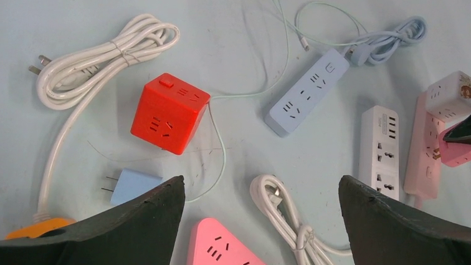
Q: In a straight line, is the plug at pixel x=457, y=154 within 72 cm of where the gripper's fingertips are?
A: yes
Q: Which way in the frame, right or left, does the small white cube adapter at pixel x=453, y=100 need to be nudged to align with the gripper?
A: left
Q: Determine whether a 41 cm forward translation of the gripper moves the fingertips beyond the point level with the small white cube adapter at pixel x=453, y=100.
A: yes
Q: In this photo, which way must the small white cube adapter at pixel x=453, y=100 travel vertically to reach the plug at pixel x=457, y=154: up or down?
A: down
